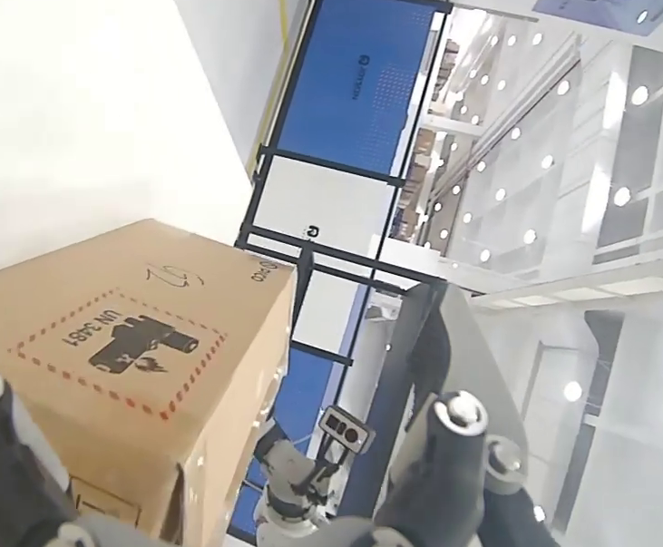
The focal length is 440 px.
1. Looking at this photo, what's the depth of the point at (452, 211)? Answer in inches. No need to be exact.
Approximately 275 inches
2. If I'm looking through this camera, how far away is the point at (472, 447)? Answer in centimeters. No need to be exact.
Approximately 8 centimeters
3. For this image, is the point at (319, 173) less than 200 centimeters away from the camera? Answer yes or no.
No
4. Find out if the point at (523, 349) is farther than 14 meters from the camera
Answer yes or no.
No
